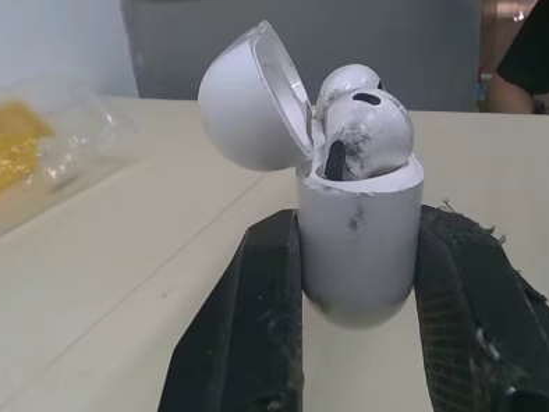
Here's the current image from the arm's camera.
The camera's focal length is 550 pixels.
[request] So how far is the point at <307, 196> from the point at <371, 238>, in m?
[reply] 0.012 m
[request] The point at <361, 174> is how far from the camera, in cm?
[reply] 8.1 cm
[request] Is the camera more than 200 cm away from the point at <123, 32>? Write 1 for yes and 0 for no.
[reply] 0
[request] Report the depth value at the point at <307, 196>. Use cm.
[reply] 8.4 cm
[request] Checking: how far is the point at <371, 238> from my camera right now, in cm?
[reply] 8.0 cm
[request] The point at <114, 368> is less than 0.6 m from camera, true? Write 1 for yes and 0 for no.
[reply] 1
